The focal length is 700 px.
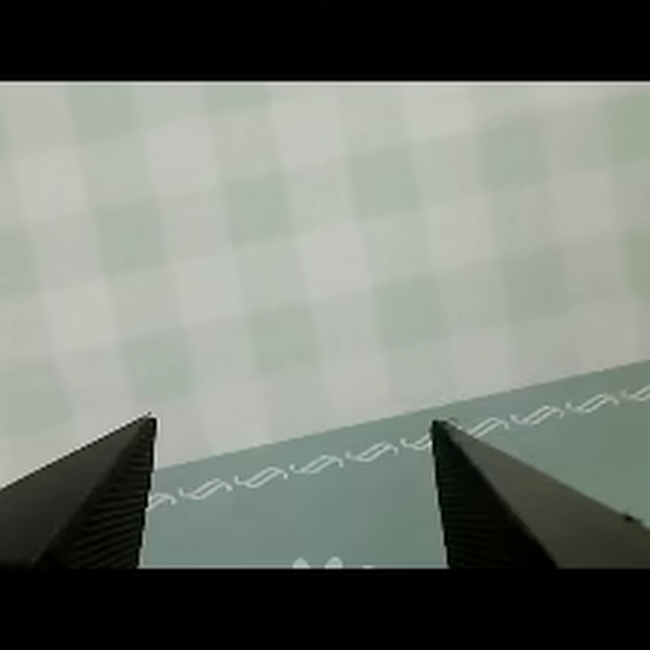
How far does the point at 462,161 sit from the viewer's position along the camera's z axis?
42.5cm

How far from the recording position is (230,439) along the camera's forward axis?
1.403 feet

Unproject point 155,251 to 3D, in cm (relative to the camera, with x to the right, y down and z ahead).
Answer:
(-8.9, -5.2, 42.2)

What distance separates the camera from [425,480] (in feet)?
1.42

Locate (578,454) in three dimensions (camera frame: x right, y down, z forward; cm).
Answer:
(17.2, 7.4, 43.5)

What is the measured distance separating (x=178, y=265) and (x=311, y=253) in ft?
0.27

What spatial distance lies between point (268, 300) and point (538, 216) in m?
0.17

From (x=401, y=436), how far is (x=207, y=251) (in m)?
0.17

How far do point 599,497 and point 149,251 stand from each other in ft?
1.04

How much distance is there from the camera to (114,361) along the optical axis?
0.42 m

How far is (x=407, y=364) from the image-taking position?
430 millimetres

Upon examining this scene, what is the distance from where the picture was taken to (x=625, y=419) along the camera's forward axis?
435mm

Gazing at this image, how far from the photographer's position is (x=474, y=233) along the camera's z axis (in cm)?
42.7

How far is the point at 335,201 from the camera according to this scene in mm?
423

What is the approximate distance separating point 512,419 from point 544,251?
10.6 cm

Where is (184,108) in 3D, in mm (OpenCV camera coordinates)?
(-71, -137, 418)

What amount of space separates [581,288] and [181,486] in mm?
275

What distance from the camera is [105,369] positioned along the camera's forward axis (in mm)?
424
